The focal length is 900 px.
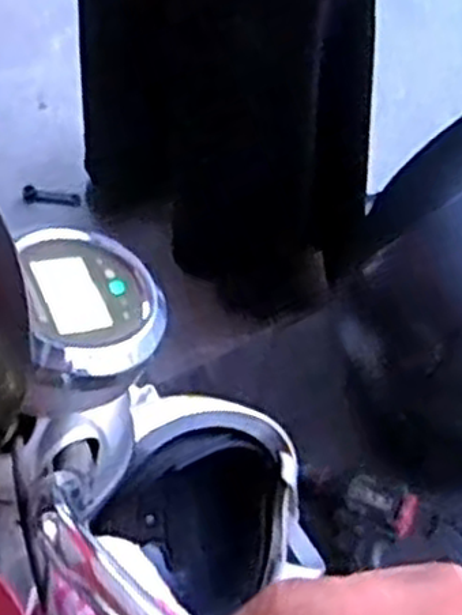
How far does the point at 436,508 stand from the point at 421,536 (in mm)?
50

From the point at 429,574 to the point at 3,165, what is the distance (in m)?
1.458

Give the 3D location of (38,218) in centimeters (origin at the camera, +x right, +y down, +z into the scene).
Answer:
(-33.4, -15.8, 159.8)

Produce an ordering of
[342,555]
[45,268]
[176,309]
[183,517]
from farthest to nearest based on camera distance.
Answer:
[176,309] → [342,555] → [183,517] → [45,268]

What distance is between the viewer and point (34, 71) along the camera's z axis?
5.633ft

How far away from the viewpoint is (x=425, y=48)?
1.760 m

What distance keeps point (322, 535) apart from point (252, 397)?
21.3cm

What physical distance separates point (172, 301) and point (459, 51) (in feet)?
2.600

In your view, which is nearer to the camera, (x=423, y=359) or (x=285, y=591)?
(x=285, y=591)

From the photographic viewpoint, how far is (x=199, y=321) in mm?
1483

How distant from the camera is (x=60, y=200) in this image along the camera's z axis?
1.612 meters

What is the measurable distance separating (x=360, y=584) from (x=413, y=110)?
5.228 ft

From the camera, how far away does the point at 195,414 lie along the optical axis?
0.822 metres

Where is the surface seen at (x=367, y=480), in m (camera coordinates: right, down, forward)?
(0.157, 0.197, 1.054)

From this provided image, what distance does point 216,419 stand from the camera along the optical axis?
32.34 inches

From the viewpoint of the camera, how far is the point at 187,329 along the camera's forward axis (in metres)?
1.497

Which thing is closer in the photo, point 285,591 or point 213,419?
point 285,591

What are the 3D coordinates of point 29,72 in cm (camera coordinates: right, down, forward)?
(-38.6, -45.0, 171.5)

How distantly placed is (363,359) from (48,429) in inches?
15.69

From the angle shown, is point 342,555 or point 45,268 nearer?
point 45,268

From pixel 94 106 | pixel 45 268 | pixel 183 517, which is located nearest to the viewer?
pixel 45 268

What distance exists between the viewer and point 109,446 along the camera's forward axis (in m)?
0.602

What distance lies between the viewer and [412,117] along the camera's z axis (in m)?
1.726
